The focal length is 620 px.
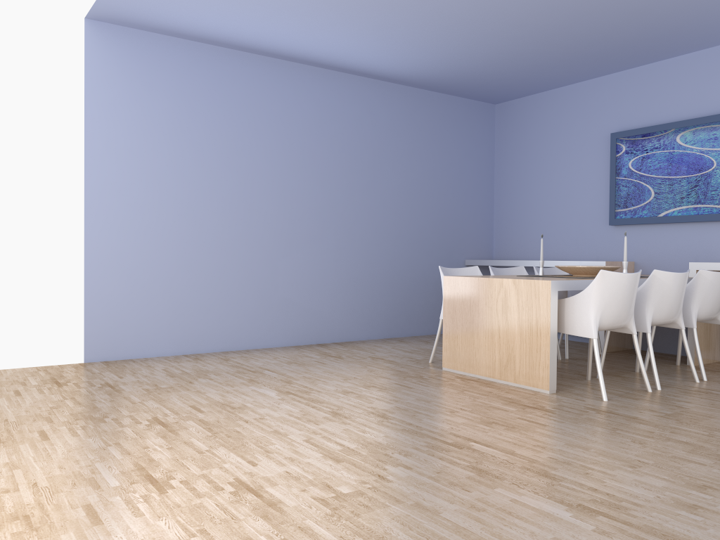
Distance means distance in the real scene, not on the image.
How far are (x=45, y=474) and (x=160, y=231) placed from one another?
3.06m

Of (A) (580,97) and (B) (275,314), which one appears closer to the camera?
(B) (275,314)

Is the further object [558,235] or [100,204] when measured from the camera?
[558,235]

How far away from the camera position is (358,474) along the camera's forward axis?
2.44 metres

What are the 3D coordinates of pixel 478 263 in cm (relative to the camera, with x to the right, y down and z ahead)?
(134, -8, 705)

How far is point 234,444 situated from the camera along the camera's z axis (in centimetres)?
282

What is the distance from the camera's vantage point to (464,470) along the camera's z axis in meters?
2.51

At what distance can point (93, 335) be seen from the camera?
4.95m

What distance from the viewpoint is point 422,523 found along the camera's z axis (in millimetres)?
1998

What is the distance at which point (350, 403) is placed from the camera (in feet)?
11.9

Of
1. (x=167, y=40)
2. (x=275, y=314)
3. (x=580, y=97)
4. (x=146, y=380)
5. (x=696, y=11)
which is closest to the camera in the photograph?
(x=146, y=380)

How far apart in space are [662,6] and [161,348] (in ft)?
15.4

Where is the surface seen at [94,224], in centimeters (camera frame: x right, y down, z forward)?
(-210, -36, 493)

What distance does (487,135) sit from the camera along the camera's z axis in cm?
738

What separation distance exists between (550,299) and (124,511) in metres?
2.79

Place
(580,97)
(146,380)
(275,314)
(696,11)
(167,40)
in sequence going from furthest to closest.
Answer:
1. (580,97)
2. (275,314)
3. (167,40)
4. (696,11)
5. (146,380)

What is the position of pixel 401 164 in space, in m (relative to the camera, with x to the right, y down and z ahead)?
(0.44, -1.13, 6.66)

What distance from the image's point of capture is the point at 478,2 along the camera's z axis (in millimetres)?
4491

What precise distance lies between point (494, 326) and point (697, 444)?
1615 millimetres

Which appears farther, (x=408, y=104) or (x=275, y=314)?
(x=408, y=104)

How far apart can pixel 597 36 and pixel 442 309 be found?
8.50 ft

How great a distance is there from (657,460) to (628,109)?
4338 millimetres

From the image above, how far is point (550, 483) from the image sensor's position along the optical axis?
7.77ft
